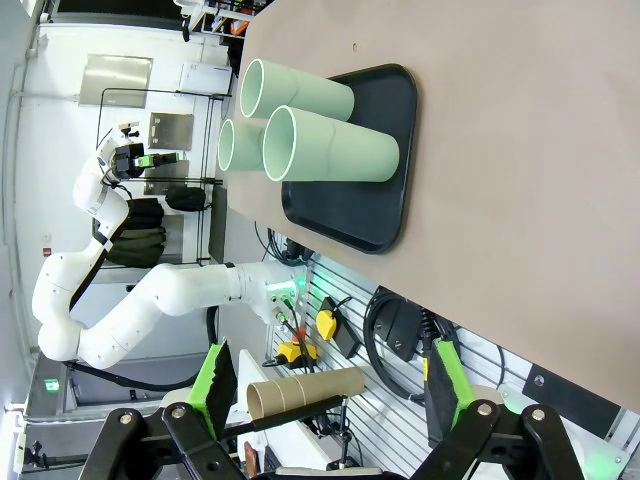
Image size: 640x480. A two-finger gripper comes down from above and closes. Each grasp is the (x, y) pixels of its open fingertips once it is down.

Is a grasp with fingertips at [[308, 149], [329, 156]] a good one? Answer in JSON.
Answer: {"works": true}

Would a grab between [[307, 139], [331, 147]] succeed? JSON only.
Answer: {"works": true}

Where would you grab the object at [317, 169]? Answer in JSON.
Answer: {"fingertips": [[310, 184], [318, 106]]}

